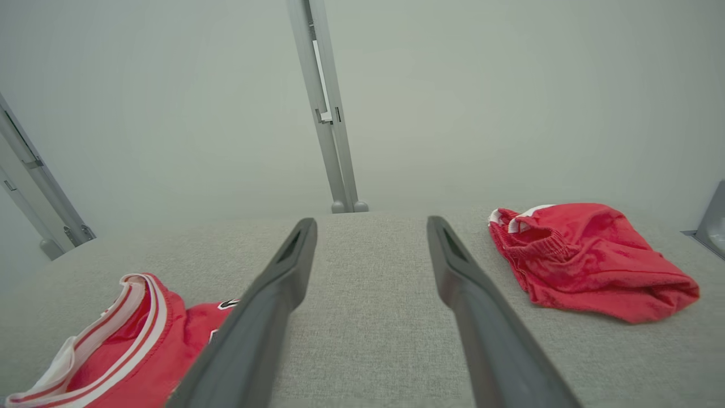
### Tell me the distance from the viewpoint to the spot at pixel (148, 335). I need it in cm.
approx. 25.2 cm

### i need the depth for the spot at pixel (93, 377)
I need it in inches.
approx. 9.4 in

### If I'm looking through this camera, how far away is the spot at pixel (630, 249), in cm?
approx. 26.8 cm

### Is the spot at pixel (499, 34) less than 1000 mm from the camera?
yep

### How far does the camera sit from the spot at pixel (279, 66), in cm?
approx. 65.9 cm

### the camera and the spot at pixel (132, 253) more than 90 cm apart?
nope

